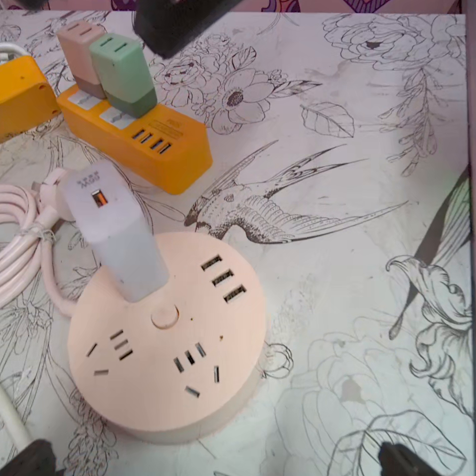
The width of the white plug is 1.0 in.
Measured from the camera, the closer of the round pink socket and the patterned table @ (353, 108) is the round pink socket.
Comparing how far the orange power strip and the white plug are from the camera, the nearer is the white plug.
